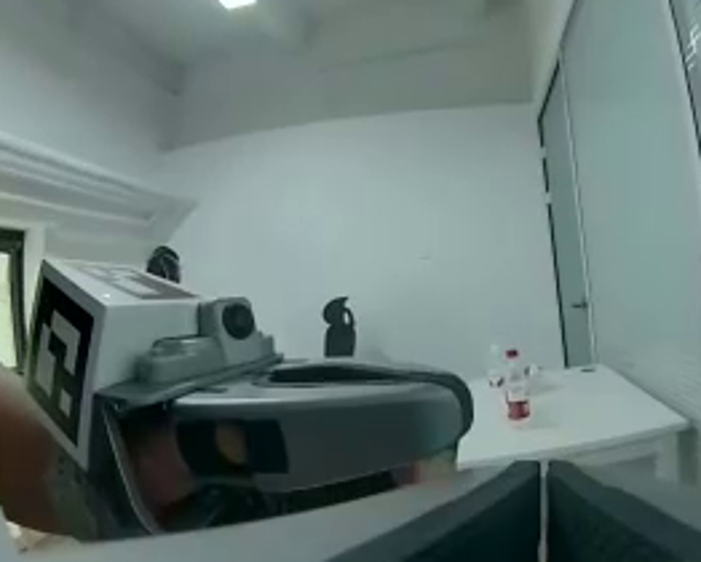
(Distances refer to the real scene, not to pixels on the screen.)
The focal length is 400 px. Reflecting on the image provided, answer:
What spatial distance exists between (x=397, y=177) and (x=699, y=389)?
8.230ft

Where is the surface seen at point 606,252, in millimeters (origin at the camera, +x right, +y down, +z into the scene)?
(957, -105, 1337)

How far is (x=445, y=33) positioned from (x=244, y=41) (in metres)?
1.681

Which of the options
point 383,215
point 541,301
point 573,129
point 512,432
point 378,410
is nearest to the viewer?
point 378,410

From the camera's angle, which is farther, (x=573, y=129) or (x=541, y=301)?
(x=541, y=301)

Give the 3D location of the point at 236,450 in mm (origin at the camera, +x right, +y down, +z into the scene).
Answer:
(-42, 57, 147)

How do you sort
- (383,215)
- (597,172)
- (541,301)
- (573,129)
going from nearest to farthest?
1. (597,172)
2. (573,129)
3. (541,301)
4. (383,215)

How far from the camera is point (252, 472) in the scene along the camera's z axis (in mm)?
145

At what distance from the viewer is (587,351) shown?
184.4 cm

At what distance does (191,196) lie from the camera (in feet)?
11.460

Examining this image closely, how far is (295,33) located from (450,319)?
2.521m

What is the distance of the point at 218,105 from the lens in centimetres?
346.1

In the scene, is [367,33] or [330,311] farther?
[367,33]

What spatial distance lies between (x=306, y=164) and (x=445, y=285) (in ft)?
4.543

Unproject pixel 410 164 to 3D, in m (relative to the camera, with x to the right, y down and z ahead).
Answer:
(0.397, -0.839, 2.909)

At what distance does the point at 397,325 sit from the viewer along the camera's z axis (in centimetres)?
290.8

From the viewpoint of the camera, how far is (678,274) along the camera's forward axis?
77.1cm

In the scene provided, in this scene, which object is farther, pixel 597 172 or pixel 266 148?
pixel 266 148

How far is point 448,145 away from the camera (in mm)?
2824

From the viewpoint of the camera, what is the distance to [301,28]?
10.292ft

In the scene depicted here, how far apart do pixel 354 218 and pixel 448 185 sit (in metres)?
0.713

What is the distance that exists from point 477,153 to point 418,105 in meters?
0.589

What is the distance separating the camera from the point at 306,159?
3.171 m
